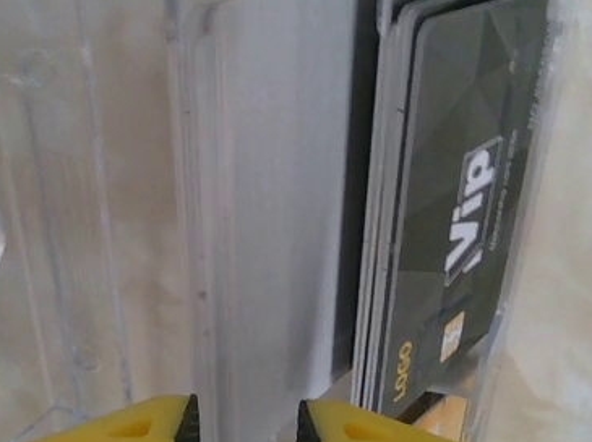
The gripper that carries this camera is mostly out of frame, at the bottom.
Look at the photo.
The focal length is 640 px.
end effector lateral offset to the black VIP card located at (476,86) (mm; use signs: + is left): -40
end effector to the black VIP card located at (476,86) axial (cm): 4.1
